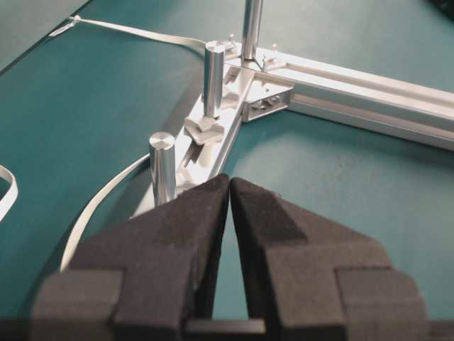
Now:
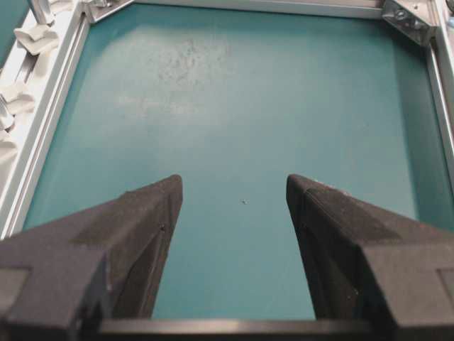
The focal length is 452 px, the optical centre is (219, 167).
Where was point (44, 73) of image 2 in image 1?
[207, 164]
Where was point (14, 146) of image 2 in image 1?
hidden
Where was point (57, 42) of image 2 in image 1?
[221, 137]
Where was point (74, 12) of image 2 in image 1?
[238, 110]
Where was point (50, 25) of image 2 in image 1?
[215, 119]
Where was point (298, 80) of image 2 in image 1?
[448, 217]
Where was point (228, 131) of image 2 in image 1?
hidden
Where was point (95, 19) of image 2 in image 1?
[248, 119]
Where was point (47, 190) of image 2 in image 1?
hidden
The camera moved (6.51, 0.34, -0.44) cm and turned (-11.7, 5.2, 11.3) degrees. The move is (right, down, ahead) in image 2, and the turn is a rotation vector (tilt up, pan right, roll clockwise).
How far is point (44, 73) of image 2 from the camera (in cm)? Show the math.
Match in image 1: (207, 164)
Lens distortion: small
Without the rotation = (207, 164) rotated by (11.7, -5.2, -11.3) degrees = (155, 77)
Parallax in x = 155 − 44 = 111 px
Pixels from centre = 155 − 219 = -64 px
Depth = (focal length × move right − pixels from centre × move ahead) / parallax = (452 × 6.51 − (-64) × (-0.44)) / 111 = (2942.52 − 28.16) / 111 = 2914.36 / 111 = 26.3 cm
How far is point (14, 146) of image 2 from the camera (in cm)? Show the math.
Match in image 1: hidden, so can't triangulate
Estimated depth ≈ 23.1 cm
